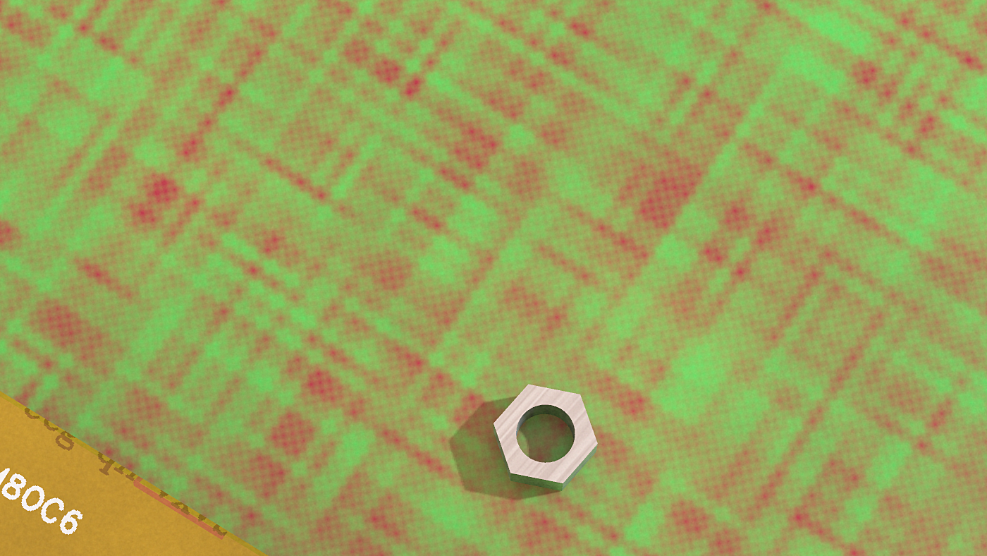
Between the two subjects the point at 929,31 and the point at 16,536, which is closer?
the point at 16,536

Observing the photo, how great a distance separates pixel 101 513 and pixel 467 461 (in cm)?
7.1

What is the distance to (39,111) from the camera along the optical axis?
445 millimetres

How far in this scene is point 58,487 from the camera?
391 mm

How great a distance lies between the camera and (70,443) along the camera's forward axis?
0.393 meters

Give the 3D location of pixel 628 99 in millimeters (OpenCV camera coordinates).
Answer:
(25, -33, 446)

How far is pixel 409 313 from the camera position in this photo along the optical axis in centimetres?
43.6

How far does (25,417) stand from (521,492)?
0.292 feet

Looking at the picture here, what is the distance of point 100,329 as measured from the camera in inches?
17.13

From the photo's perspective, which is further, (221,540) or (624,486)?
(624,486)

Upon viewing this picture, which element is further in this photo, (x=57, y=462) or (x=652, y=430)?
(x=652, y=430)

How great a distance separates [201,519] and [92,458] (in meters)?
0.021

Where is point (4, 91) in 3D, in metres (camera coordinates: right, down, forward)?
(-0.090, -0.034, 0.446)

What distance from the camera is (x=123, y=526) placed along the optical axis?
390mm

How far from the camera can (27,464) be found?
39.2cm

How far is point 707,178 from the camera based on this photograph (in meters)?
0.442

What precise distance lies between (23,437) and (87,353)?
0.043 meters
